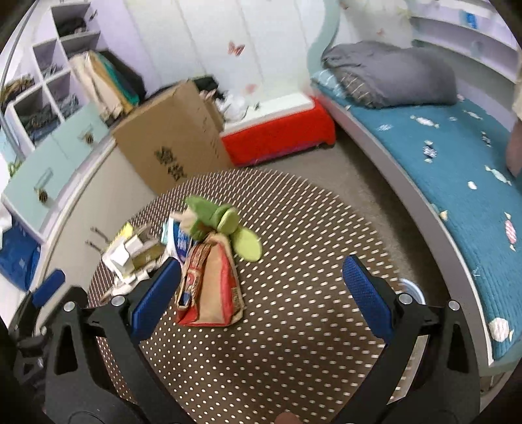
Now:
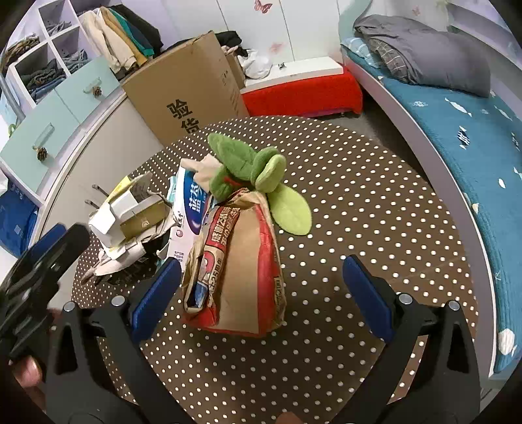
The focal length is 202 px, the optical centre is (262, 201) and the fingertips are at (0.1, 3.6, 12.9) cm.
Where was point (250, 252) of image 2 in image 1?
[216, 272]
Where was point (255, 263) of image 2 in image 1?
[219, 278]
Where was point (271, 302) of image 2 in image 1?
[231, 303]
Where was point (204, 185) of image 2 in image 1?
[186, 231]
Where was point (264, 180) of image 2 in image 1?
[222, 226]
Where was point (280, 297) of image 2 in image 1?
[237, 300]
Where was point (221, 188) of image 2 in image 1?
[197, 232]
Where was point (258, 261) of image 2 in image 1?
[221, 277]
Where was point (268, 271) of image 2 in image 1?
[227, 283]
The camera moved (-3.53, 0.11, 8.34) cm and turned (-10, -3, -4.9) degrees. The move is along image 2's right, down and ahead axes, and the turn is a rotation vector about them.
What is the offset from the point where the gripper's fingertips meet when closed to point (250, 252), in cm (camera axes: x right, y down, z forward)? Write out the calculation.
Match in image 1: (216, 272)
Lens distortion: too large to triangulate
Depth by eye ~ 13.2 cm
Right of the camera = (x - centre x) * depth / focal length = (250 - 262) * 13.2 / 202 = -0.8 cm
Down from the camera = (y - centre y) * depth / focal length = (252 - 201) * 13.2 / 202 = 3.3 cm
From the fingertips = (right, down, depth) - fingertips = (-0.8, 3.3, 13.2) - (0.1, 3.6, 12.9) = (-0.9, -0.3, 0.3) cm
Between the fingers? yes
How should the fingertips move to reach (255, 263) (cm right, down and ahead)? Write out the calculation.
Match in image 1: (219, 278)
Lens distortion: too large to triangulate
Depth by eye ~ 12.8 cm
Right of the camera ~ -0.5 cm
Down from the camera ~ 4.1 cm
From the fingertips = (right, down, depth) - fingertips = (-0.5, 4.1, 12.8) - (0.1, 3.6, 12.9) = (-0.6, 0.5, -0.1) cm
Between the fingers? yes
